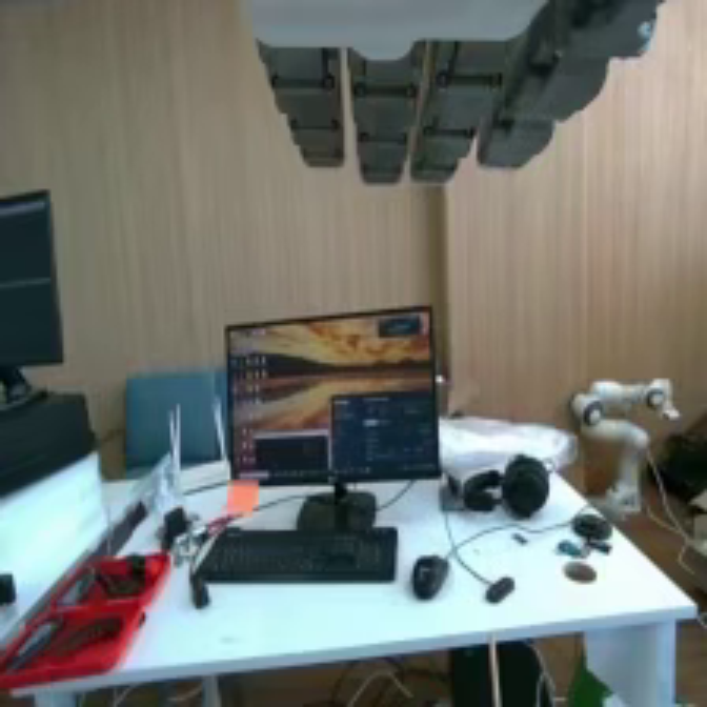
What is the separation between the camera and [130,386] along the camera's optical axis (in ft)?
8.401

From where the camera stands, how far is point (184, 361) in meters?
2.651

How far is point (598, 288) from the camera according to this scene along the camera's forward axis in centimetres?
257.8

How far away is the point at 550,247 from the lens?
254.4cm

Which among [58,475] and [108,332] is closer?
[58,475]

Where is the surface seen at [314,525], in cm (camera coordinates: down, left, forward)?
(31.9, 10.7, 105.5)

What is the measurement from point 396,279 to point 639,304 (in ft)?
4.846

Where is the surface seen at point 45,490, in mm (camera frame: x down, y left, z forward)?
(254, 757, 1039)

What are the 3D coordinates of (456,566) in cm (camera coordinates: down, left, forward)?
(33.1, -20.1, 88.2)

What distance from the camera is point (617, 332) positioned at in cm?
260.4

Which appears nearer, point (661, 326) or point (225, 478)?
point (225, 478)

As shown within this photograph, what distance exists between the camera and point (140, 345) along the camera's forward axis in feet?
8.639

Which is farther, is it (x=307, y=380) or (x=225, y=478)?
(x=225, y=478)

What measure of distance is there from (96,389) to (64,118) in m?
1.222

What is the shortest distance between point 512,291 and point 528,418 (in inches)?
22.85

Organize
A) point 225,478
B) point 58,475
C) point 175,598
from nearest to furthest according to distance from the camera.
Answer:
point 175,598 < point 58,475 < point 225,478

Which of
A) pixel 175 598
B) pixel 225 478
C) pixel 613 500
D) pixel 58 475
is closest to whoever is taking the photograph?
pixel 175 598

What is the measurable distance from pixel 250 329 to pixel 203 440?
1561mm

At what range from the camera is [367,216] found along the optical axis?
2.599m

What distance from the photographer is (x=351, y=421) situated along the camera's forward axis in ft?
3.512

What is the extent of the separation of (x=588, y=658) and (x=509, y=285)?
1939 millimetres

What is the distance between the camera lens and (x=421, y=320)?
3.456ft

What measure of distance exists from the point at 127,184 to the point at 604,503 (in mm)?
3128
